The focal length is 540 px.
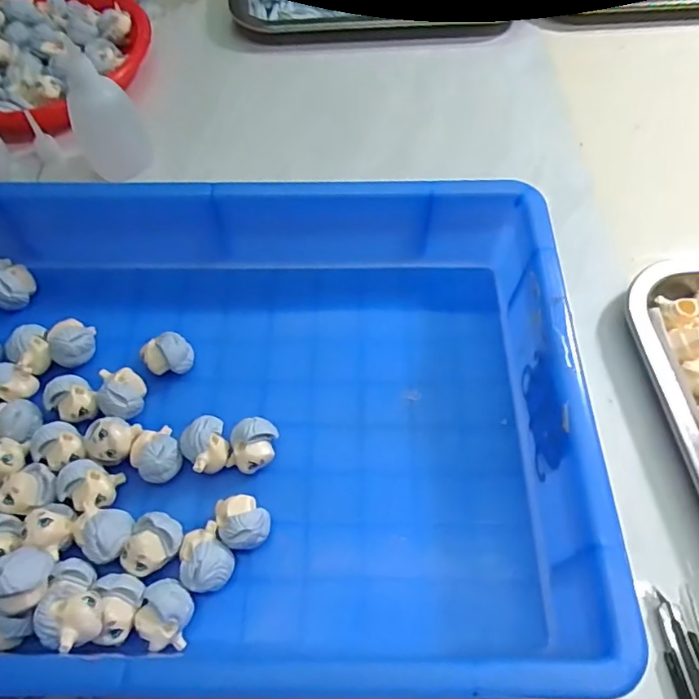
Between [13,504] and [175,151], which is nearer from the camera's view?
[13,504]

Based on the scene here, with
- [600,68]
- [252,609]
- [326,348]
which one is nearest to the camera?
[252,609]

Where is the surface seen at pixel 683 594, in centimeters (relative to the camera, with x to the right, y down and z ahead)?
(15.8, 11.6, 25.6)

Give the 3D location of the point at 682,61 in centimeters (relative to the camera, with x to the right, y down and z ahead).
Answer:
(27.7, -24.0, 45.2)

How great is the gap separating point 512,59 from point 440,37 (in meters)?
0.071

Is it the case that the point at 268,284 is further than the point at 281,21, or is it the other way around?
the point at 281,21

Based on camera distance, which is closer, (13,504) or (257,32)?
(13,504)

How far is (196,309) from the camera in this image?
339 millimetres

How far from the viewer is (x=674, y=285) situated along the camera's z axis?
33.7 centimetres

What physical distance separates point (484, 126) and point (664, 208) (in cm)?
14.8

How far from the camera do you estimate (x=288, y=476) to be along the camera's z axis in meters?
0.285

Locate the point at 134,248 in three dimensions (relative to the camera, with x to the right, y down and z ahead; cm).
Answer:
(-13.7, -6.4, 34.5)

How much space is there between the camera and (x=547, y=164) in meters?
0.398

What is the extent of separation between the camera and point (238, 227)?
1.067 feet

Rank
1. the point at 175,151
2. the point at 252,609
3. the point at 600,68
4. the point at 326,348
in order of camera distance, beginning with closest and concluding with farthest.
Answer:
the point at 252,609
the point at 326,348
the point at 175,151
the point at 600,68

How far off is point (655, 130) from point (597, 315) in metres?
0.189

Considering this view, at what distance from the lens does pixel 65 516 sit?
258mm

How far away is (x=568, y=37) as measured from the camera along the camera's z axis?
46.9cm

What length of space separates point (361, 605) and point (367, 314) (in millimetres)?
165

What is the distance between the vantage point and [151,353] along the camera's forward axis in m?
0.299

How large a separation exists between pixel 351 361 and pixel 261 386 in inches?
2.13

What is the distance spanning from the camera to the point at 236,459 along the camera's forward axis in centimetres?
27.4

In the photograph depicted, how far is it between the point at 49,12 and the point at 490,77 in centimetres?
37.5
